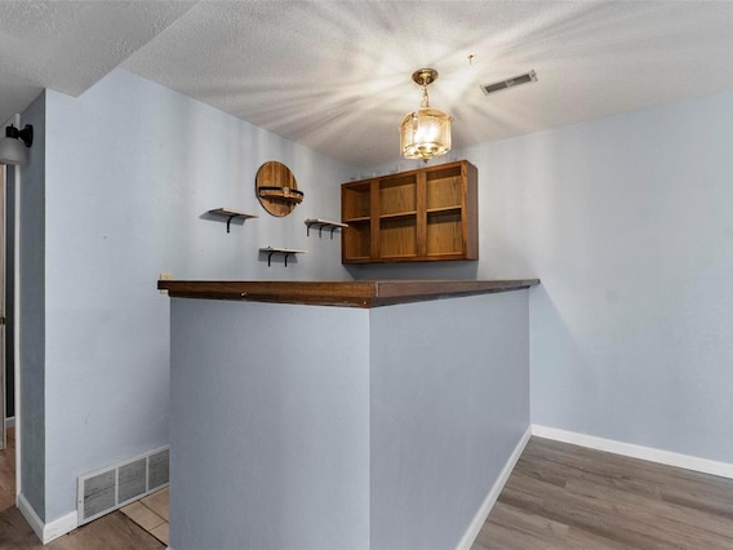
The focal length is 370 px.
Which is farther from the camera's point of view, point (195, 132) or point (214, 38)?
point (195, 132)

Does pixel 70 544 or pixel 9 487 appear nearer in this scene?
pixel 70 544

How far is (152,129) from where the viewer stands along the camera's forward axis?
6.93ft

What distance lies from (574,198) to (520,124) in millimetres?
654

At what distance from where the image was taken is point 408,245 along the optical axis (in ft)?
11.2

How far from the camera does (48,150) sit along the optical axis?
1.72 m

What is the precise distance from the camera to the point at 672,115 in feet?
7.71

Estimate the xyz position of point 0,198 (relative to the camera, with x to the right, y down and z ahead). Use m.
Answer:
(-2.56, -0.54, 2.61)

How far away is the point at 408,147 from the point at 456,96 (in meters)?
0.65

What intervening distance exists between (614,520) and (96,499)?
8.26 ft

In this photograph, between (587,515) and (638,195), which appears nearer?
(587,515)

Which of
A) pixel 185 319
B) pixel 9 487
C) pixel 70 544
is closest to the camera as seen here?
pixel 185 319

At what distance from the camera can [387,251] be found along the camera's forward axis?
3541 mm

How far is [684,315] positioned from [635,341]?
31cm

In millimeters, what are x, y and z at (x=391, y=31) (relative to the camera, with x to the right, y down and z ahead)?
(111, -1081, 1661)

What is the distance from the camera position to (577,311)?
266 cm

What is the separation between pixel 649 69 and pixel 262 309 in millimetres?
2313

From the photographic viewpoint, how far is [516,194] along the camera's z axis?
2918 millimetres

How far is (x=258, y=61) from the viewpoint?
1905 millimetres

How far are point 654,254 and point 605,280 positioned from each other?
1.03 feet

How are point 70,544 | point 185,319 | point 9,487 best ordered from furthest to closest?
point 9,487 → point 70,544 → point 185,319

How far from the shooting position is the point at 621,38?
5.60 feet

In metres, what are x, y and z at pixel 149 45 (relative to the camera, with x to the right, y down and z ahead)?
(-1.04, -1.10, 1.79)
